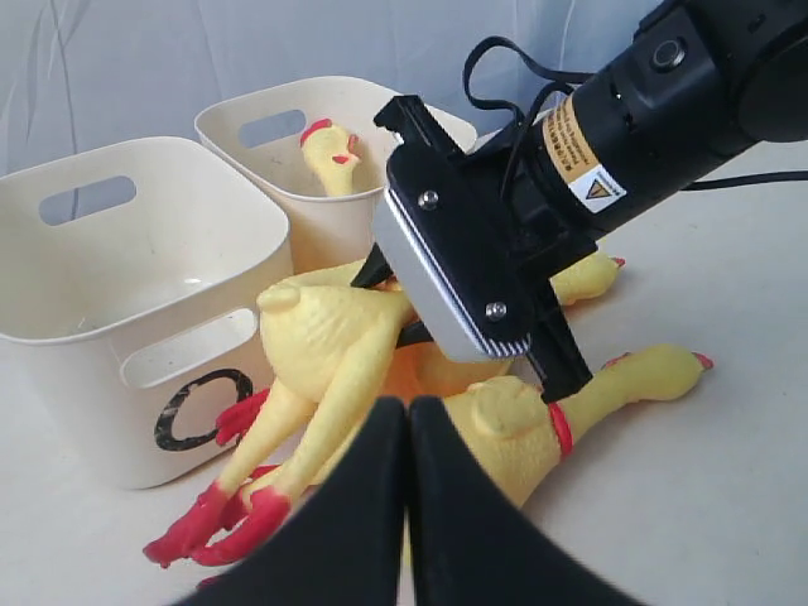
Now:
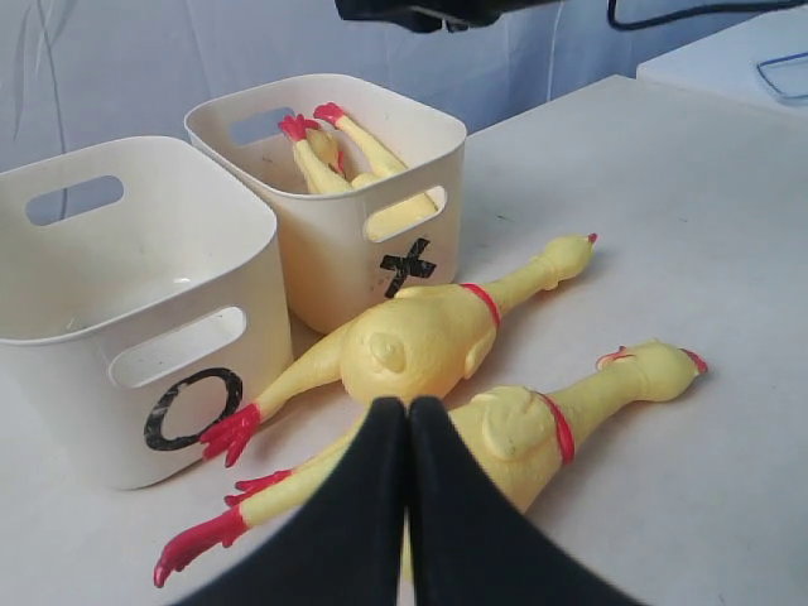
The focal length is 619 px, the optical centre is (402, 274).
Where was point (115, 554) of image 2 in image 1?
[125, 555]
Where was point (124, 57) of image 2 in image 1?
[136, 58]
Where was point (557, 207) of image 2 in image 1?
hidden
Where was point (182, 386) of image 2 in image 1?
[193, 387]
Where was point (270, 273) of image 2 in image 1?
[282, 275]
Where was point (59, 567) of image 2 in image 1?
[69, 567]
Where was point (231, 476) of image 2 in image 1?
hidden
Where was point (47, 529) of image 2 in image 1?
[57, 529]
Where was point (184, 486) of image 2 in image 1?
[194, 487]
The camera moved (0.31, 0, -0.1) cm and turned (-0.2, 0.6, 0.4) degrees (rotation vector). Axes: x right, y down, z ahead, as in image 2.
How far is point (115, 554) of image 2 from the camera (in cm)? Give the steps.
In image 1: (125, 555)
Lens distortion: small
Corrected for the turn = (125, 555) rotated by (0.2, -0.6, -0.4) degrees = (120, 556)
Shift in x = 120 - 115 = 5 px, too small to triangulate
Estimated depth ≈ 37.4 cm
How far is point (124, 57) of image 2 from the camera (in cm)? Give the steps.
In image 1: (136, 58)
Lens distortion: small
Corrected for the turn = (136, 58) rotated by (0.2, -0.6, -0.4) degrees = (126, 56)
Shift in x = 126 - 124 = 2 px, too small to triangulate
Estimated depth ≈ 66.1 cm
